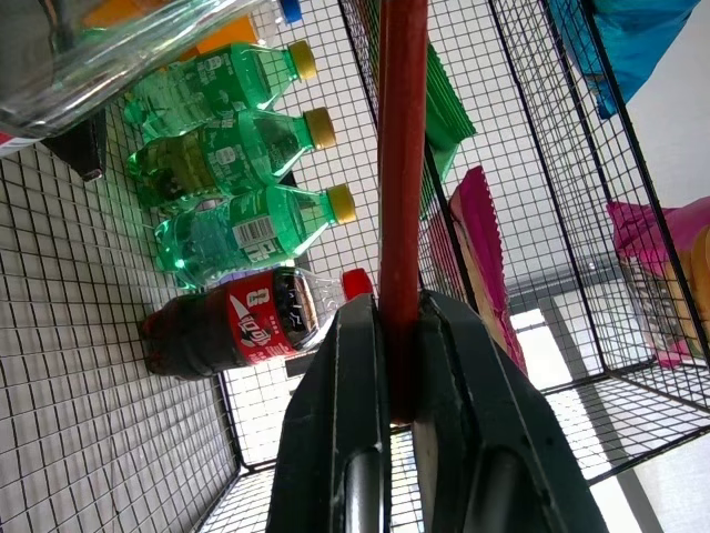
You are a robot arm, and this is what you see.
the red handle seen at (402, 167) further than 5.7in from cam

No

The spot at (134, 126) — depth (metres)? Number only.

0.354

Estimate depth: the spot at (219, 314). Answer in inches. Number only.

10.9

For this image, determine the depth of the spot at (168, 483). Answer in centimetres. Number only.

27.3

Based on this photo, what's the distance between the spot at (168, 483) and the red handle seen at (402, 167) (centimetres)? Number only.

27.9

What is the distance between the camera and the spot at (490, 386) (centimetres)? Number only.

6.4

